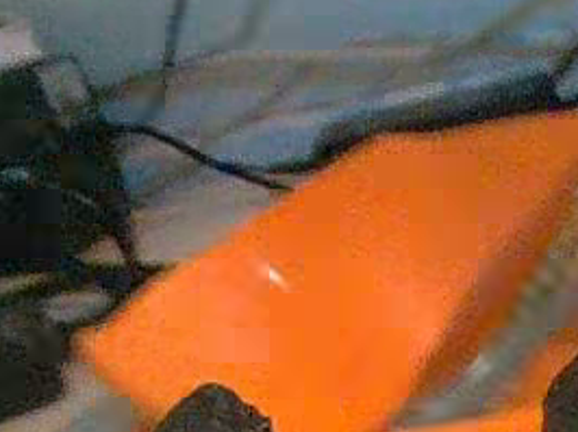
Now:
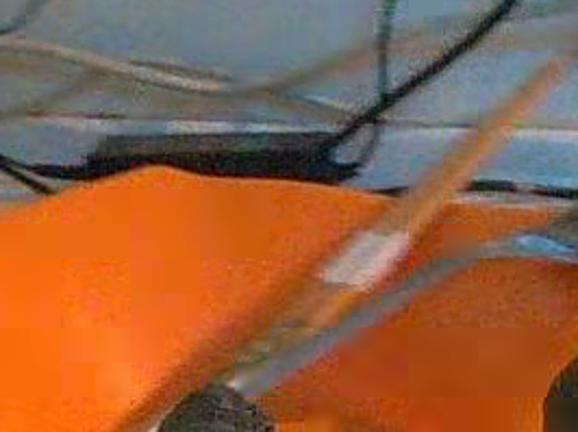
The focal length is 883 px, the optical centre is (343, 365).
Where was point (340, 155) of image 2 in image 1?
[562, 89]
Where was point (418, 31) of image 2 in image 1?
out of view
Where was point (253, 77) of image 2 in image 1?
[457, 33]
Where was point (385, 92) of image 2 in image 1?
out of view
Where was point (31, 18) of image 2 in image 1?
[242, 31]
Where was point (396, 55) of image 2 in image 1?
out of view
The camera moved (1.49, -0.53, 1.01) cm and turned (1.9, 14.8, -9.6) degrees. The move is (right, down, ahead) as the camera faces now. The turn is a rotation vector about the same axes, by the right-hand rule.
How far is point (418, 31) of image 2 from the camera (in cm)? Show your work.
Same point in image 1: out of view, so can't triangulate
Depth by eye ≈ 45.9 cm
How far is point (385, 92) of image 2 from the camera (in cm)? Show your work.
Same point in image 1: out of view, so can't triangulate
Depth by eye ≈ 47.1 cm
